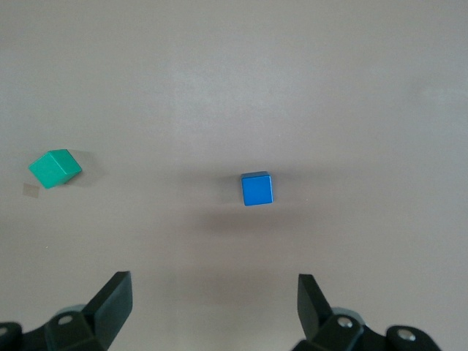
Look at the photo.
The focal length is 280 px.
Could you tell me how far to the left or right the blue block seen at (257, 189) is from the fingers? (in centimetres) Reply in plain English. The side offset from the fingertips to the blue block seen at (257, 189) works out to 5.1 cm right.
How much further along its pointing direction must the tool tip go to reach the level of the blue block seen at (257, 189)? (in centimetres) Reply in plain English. In the gripper's forward direction, the gap from the tips to the blue block seen at (257, 189) measures 32.2 cm.
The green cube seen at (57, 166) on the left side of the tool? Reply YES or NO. YES
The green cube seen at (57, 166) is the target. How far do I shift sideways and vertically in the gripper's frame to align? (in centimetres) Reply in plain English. The sideways and vertical offset from the gripper's axis to the green cube seen at (57, 166) is 29.0 cm left and 4.1 cm up.
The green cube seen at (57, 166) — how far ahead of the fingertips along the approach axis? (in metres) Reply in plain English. Only counting the approach direction, the green cube seen at (57, 166) is forward of the fingertip plane by 0.323 m.
